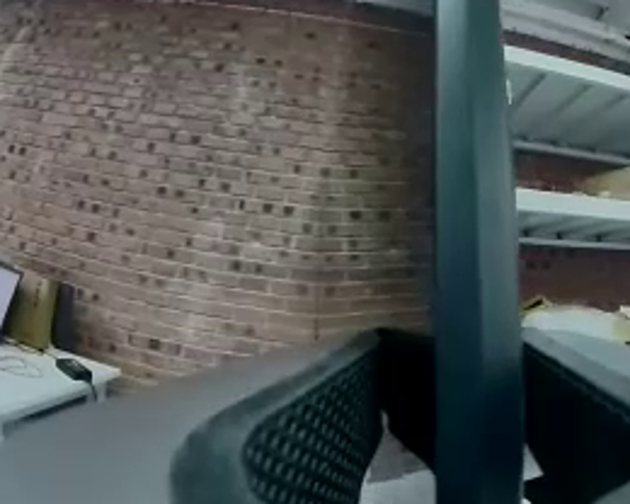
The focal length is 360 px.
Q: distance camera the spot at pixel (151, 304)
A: 1.52 meters.
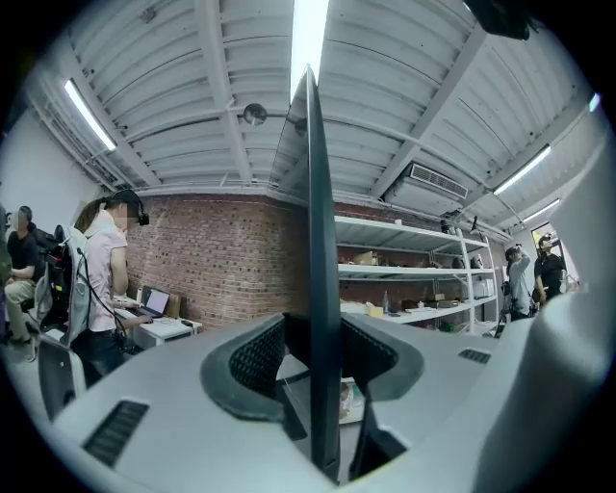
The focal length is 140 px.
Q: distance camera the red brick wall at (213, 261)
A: 1.60 meters.
